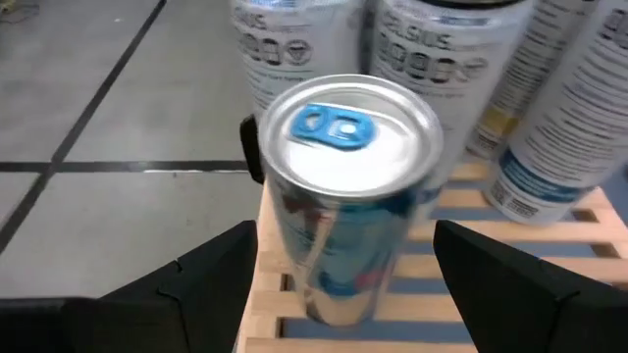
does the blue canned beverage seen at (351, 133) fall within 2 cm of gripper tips nope
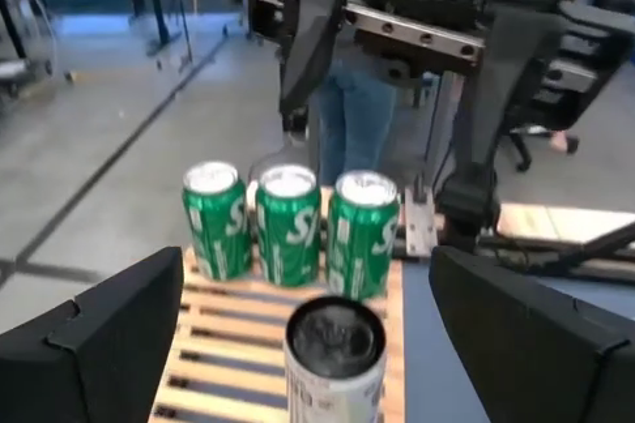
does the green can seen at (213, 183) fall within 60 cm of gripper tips yep
